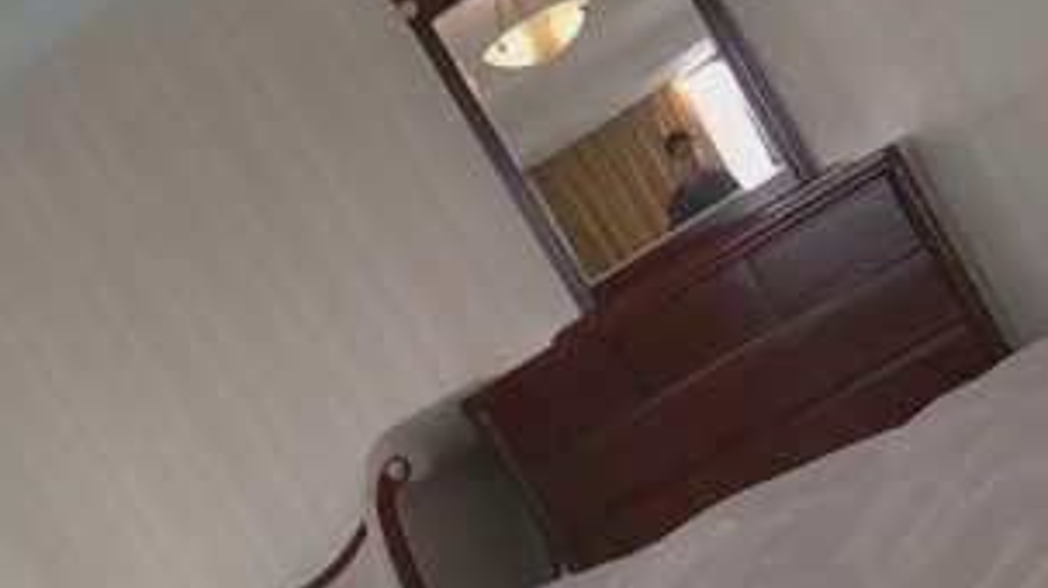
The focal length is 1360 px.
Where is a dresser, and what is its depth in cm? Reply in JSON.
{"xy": [793, 330], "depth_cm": 299.1}
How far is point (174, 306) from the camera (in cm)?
378.4
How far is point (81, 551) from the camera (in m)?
4.038
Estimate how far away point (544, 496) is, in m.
3.203
